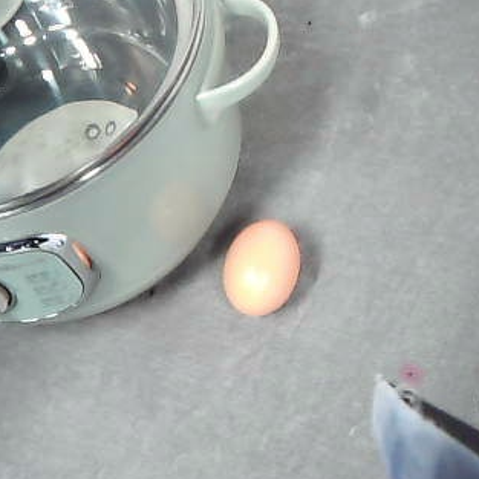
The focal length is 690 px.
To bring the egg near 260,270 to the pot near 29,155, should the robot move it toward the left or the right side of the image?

left

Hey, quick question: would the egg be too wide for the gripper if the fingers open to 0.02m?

yes

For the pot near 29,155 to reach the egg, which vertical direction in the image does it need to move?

down

